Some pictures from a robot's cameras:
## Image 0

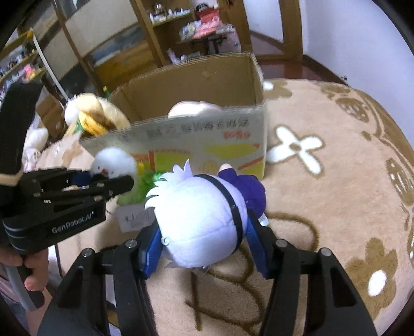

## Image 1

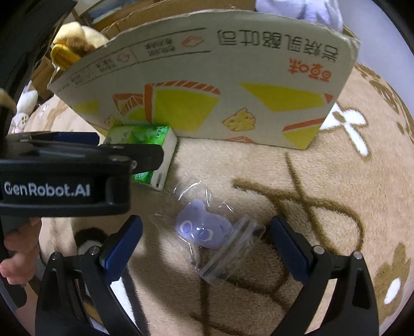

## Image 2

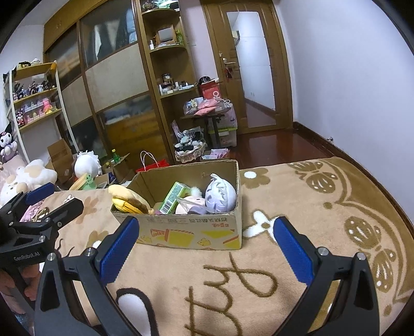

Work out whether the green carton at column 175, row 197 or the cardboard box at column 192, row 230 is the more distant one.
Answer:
The green carton is more distant.
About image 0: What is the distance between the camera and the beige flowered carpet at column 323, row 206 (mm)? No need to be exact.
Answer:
Estimated at 142 mm.
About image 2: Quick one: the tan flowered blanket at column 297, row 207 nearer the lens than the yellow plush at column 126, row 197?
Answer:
no
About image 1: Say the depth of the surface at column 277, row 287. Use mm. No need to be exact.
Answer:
The camera is 87 mm from the surface at column 277, row 287.
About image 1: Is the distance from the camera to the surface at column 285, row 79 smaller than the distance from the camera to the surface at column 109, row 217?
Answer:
yes
